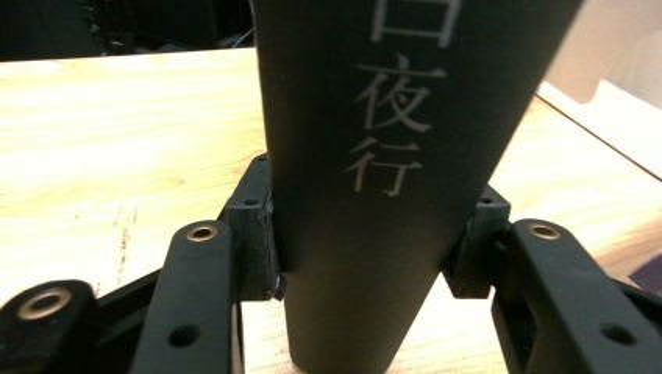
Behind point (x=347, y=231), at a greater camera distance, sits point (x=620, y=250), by 11.1 centimeters.
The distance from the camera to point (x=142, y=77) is 28.5 centimeters.
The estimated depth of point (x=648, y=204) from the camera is 19.9 centimeters.
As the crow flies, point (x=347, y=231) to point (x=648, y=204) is 23.0 centimeters.
